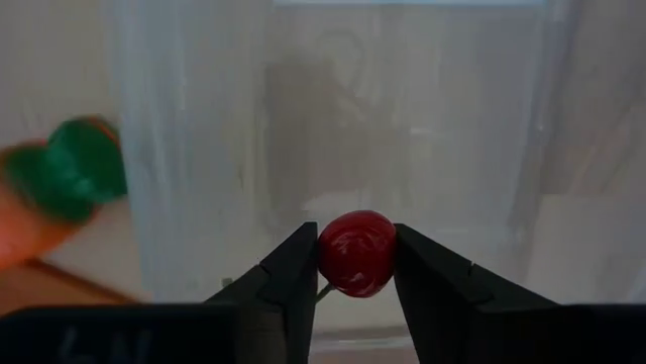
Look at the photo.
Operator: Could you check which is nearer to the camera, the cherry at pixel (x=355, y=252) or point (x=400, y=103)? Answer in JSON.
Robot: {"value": "cherry at pixel (x=355, y=252)"}
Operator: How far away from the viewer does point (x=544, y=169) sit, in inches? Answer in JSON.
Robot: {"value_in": 6.3}
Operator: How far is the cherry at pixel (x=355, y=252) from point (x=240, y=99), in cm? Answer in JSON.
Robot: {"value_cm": 8.4}
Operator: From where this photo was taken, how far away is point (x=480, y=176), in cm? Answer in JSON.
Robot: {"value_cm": 15.6}
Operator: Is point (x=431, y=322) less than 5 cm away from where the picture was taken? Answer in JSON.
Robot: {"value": false}
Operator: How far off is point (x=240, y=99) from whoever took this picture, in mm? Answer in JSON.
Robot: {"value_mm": 137}
